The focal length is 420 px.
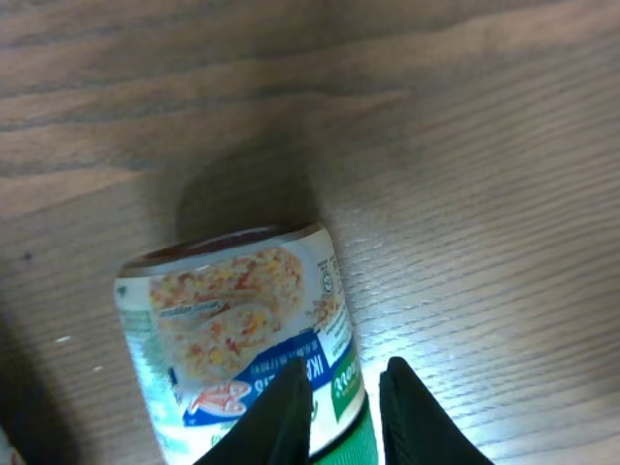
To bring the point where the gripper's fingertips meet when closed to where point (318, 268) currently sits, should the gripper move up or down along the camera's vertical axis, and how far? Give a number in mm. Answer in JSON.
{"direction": "up", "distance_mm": 24}

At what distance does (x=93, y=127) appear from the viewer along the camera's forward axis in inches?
6.52

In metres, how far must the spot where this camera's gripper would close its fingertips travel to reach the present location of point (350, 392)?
0.029

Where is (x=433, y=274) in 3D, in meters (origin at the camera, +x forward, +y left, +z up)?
(0.168, -0.050, -0.017)

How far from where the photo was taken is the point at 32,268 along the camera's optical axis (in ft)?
0.566

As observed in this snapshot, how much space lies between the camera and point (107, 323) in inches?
6.85

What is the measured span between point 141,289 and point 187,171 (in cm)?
6.8

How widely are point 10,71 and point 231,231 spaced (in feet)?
0.331

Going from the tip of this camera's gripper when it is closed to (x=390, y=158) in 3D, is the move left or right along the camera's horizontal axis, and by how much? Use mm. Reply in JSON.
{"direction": "right", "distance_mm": 26}

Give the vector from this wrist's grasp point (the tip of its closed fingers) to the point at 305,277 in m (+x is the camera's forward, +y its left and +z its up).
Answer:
(0.018, 0.007, 0.022)

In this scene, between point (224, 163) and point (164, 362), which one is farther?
point (224, 163)

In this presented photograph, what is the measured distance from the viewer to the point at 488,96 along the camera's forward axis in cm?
15.9

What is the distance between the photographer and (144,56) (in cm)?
16.2

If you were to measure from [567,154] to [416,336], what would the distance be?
0.315 feet

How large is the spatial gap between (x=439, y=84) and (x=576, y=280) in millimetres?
99

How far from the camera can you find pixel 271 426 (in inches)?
2.69

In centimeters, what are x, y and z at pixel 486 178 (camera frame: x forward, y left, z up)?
(16.3, -7.1, 2.1)

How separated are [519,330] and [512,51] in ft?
0.370

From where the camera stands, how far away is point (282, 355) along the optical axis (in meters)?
0.108

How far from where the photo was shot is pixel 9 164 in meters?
0.168

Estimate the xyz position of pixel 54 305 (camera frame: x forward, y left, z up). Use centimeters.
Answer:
(17.4, 10.1, -2.9)

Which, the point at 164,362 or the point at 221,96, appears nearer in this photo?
the point at 164,362

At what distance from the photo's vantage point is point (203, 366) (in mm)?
107

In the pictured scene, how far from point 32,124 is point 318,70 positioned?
110mm

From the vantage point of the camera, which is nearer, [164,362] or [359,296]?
[164,362]
